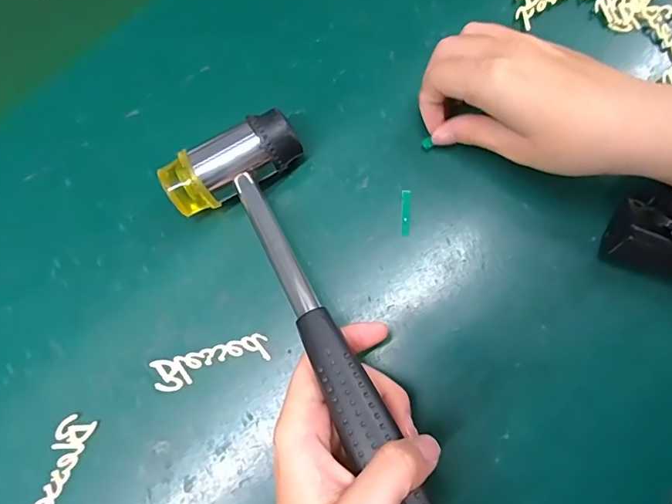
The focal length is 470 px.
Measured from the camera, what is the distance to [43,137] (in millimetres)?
322

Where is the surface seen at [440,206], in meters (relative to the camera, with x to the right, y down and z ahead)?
(0.064, -0.027, 0.275)

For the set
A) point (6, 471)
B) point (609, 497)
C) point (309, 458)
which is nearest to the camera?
point (309, 458)

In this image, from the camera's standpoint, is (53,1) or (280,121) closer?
(280,121)

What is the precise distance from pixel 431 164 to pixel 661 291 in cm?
15.1

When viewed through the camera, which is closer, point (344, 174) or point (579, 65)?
point (579, 65)

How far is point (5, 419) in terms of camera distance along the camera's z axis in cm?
28.8

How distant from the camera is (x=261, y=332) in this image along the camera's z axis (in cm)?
27.6

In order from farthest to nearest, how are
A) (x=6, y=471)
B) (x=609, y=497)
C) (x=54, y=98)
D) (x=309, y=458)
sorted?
(x=54, y=98)
(x=6, y=471)
(x=609, y=497)
(x=309, y=458)

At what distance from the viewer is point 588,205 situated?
0.842ft

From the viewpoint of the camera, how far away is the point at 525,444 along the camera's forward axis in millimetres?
245

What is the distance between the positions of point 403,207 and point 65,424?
226mm

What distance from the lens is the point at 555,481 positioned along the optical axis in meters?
0.241

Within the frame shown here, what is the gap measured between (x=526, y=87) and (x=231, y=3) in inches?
8.47

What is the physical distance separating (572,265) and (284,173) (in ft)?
0.586

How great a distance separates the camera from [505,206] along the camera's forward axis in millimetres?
266

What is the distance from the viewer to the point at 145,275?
0.962 feet

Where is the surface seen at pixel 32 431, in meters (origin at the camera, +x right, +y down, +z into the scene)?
(-0.166, 0.099, 0.282)

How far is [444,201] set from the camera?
0.275 metres

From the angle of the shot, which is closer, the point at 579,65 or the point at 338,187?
the point at 579,65

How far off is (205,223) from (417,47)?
0.574 feet

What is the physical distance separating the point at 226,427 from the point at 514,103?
229mm

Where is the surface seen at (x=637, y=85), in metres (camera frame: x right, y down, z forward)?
(0.146, -0.081, 0.210)
